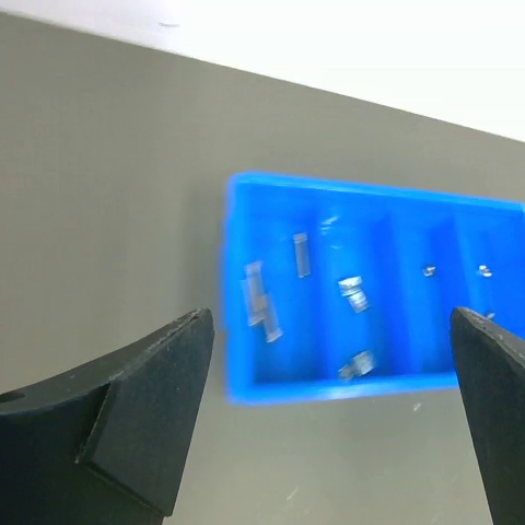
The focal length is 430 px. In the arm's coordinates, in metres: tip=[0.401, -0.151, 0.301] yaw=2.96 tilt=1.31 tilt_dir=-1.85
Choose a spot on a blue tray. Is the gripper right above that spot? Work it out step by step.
Blue tray: at (429, 252)
Going straight down, the gripper lands at: (237, 391)
Gap right in the picture ≈ 0.228 m
Gap up in the picture ≈ 0.186 m
Picture right, in the arm's axes = (cos(yaw), sin(yaw)) = (cos(2.96), sin(2.96)) = (-0.984, 0.181)
Picture up, in the arm's axes = (-sin(yaw), cos(yaw)) = (-0.181, -0.984)
Move = gap right × picture right + gap up × picture up = 0.228 × (-0.984, 0.181) + 0.186 × (-0.181, -0.984) = (-0.258, -0.142) m
Goal = tip + move = (0.401, -0.151) + (-0.258, -0.142) = (0.143, -0.293) m
Length of the move = √((-0.258)² + (-0.142)²) = 0.294 m
Lined up (within 0.02 m)? 0.294 ≥ 0.02, so no
